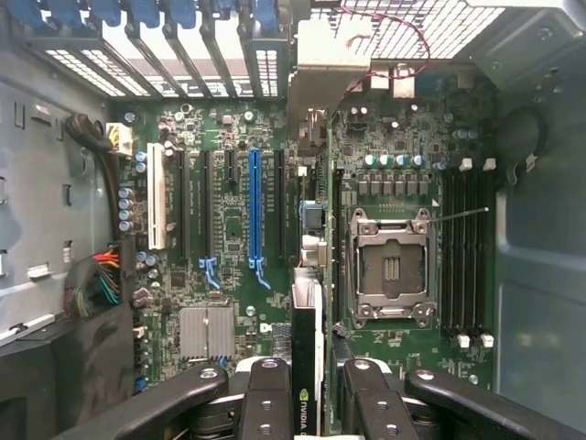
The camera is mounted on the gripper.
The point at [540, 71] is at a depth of 224 mm.
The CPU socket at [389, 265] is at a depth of 308 mm.
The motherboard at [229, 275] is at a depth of 307 mm.
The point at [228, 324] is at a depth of 304 mm.
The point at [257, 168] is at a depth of 298 mm.
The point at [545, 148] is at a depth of 255 mm.
